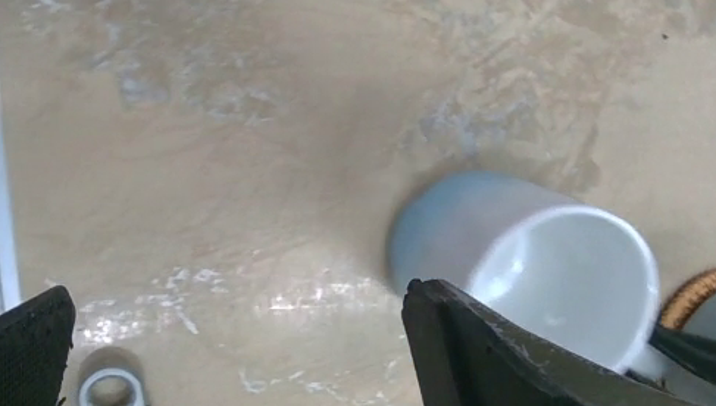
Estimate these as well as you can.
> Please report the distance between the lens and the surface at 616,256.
Approx. 28.4 centimetres
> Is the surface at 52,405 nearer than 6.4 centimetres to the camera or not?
Nope
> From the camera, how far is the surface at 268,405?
Approx. 33.3 centimetres
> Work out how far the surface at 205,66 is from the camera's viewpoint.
Approx. 27.9 centimetres
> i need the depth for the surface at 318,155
Approx. 30.9 centimetres
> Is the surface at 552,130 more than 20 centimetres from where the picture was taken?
Yep
